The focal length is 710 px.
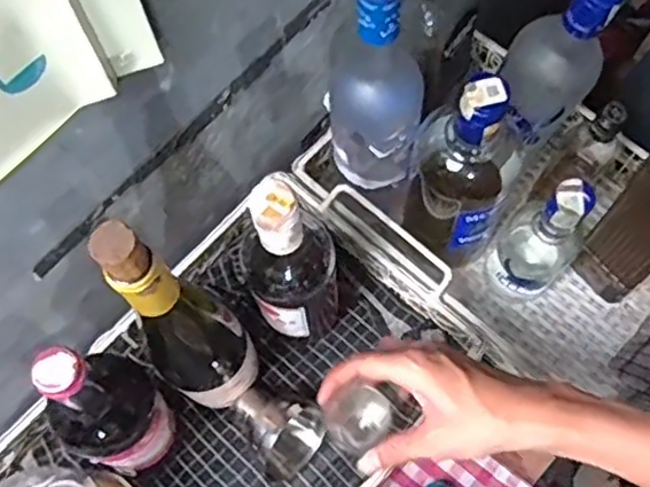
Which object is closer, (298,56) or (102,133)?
(102,133)

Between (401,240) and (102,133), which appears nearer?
(102,133)

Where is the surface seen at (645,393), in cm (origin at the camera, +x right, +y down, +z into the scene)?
(27.0, 12.6, 58.7)

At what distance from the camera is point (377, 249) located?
0.634m

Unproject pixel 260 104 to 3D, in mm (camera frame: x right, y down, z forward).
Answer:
(-53, -115, 585)

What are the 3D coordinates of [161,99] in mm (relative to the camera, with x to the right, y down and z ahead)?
(-107, -95, 466)

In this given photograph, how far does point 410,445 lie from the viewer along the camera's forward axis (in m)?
0.484

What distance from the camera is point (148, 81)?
0.444 meters

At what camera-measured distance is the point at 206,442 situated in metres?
0.645

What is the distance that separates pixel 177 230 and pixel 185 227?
1.0 centimetres

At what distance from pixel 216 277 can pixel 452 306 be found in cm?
22.4

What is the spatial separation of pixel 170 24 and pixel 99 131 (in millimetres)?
78

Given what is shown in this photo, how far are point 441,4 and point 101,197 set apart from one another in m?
0.305

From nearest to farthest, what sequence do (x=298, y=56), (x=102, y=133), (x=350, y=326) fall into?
1. (x=102, y=133)
2. (x=298, y=56)
3. (x=350, y=326)

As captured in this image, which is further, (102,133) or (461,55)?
(461,55)

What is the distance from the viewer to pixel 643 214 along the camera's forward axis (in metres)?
0.635

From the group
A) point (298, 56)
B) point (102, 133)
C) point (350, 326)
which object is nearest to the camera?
point (102, 133)

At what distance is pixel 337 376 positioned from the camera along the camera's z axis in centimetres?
50.3

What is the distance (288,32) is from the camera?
0.539 metres

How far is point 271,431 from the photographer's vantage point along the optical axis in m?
0.604

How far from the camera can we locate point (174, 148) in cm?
51.5

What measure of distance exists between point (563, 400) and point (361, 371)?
136mm

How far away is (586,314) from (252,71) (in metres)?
0.400
